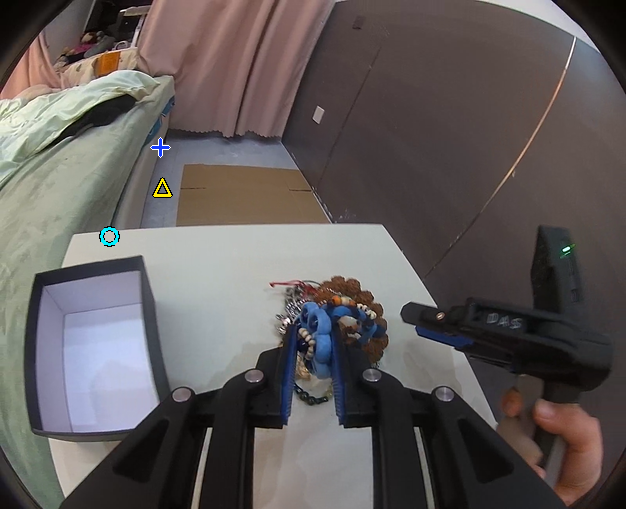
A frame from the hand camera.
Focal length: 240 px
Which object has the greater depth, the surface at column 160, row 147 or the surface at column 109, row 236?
the surface at column 160, row 147
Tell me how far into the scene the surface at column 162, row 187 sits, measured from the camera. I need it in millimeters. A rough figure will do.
about 927 millimetres
